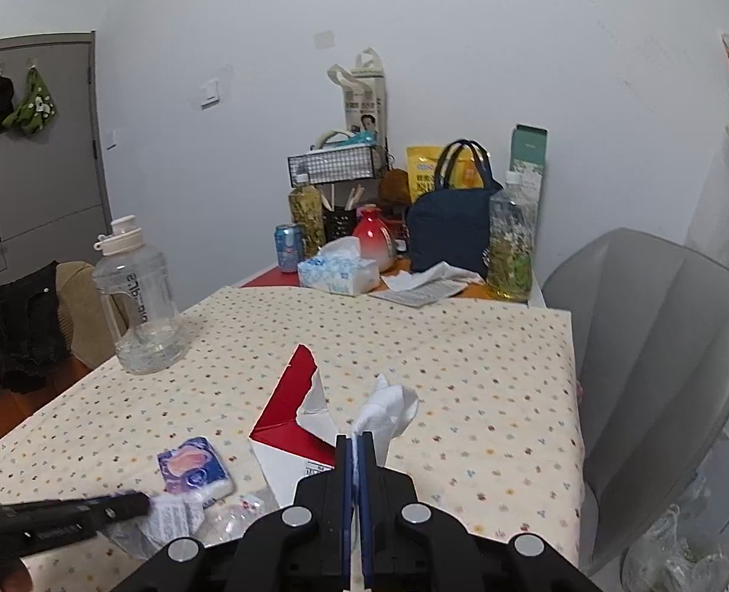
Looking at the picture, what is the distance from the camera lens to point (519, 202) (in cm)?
58.2

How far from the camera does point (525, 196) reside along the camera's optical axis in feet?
1.934

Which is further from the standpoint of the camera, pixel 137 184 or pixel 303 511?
pixel 137 184

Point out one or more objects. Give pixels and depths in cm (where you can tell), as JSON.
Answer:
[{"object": "tissue pack", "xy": [196, 465], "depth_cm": 27.4}, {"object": "white crumpled tissue", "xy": [384, 410], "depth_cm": 14.1}, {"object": "paper wad", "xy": [175, 515], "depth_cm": 20.4}, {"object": "grey chair", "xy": [665, 357]}]

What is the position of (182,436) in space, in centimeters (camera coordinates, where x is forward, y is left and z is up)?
(34.0, 19.7, -14.7)

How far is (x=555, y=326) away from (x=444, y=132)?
26.57 inches

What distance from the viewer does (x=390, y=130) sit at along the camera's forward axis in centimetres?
101.6

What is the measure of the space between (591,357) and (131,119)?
76.22 inches

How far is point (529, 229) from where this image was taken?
0.595 metres

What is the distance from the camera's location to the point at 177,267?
1.491 m

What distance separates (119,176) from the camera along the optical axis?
57.53 inches

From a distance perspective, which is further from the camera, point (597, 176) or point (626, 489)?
point (597, 176)

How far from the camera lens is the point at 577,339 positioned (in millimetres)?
632

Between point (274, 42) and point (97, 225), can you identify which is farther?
point (97, 225)

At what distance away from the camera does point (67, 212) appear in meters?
1.342

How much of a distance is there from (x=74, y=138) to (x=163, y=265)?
5.318ft

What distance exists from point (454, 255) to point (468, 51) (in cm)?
64.5

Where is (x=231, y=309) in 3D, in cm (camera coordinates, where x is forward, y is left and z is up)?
(68.0, 25.6, -2.2)
